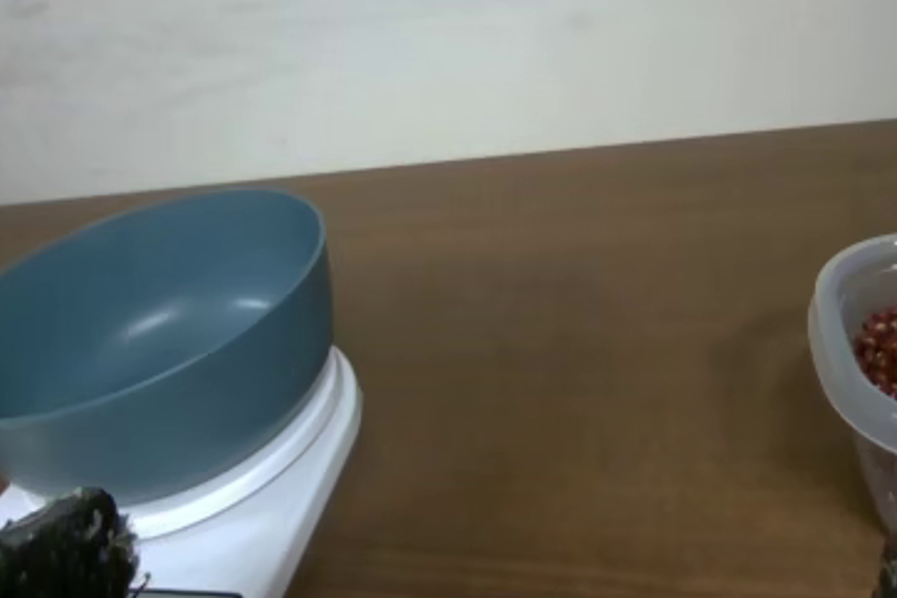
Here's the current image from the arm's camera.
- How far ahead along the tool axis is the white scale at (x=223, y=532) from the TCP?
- 16 cm
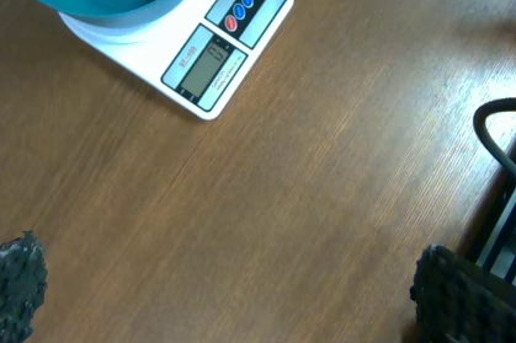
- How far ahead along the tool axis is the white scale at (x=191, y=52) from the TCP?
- 30 cm
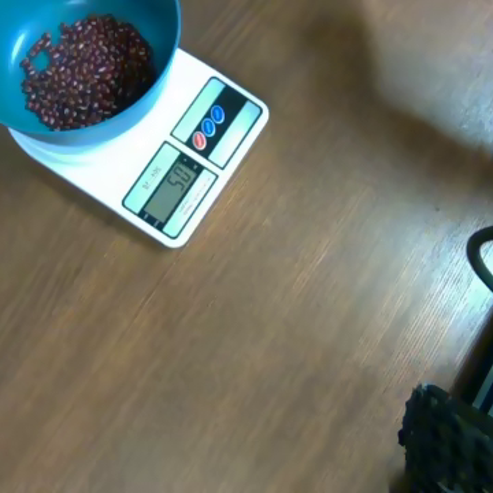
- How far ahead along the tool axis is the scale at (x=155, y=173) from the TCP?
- 30 cm
